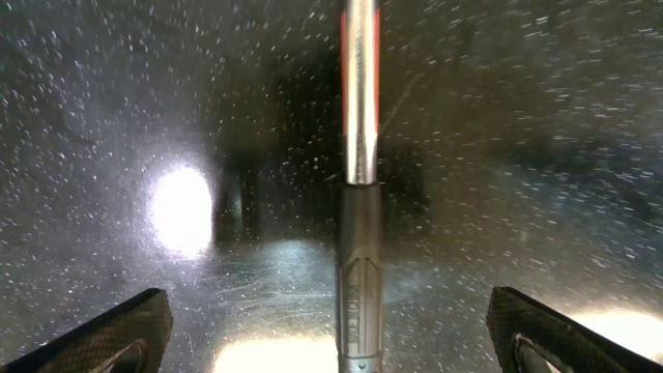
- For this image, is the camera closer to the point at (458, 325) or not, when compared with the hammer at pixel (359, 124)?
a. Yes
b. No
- b.
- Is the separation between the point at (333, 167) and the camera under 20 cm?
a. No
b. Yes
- b.
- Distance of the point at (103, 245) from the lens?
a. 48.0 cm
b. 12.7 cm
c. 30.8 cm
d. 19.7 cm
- b.
